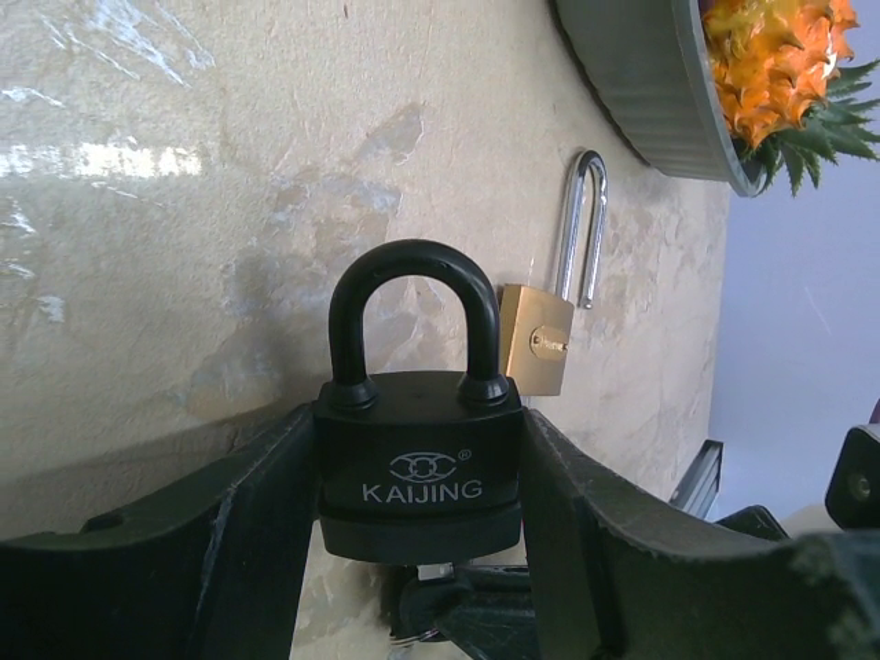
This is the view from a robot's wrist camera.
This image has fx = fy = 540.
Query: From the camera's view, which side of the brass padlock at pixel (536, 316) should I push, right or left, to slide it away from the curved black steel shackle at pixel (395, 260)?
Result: left
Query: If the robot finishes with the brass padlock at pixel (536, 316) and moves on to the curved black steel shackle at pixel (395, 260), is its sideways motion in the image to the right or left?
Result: left
